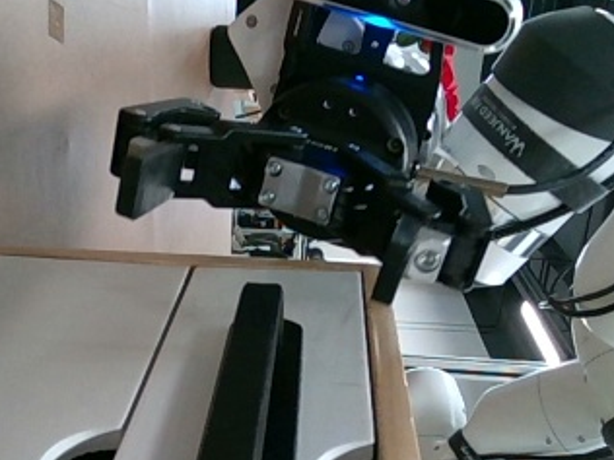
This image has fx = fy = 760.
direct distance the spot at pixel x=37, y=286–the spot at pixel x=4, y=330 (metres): 0.045
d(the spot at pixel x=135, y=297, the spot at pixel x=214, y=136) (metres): 0.081
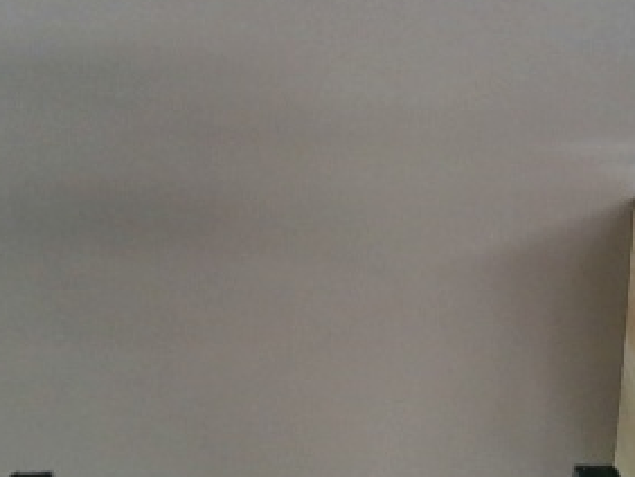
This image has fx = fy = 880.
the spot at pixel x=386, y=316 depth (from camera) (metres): 0.622
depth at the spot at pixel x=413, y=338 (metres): 0.626
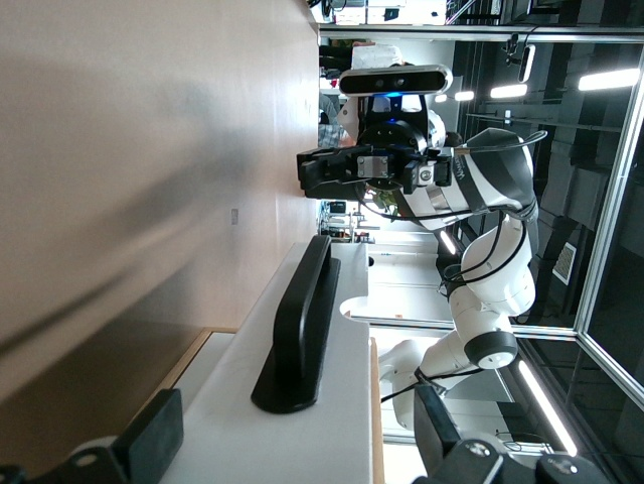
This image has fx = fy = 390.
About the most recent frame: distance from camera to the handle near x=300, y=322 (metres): 0.186
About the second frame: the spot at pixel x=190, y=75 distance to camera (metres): 0.573
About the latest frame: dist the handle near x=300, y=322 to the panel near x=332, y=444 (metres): 0.054
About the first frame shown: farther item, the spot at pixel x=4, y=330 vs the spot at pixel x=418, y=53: spot at pixel x=418, y=53
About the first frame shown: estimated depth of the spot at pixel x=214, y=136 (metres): 0.346
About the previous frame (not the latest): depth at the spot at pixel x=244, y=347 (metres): 0.643
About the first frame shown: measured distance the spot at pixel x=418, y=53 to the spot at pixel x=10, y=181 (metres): 0.234
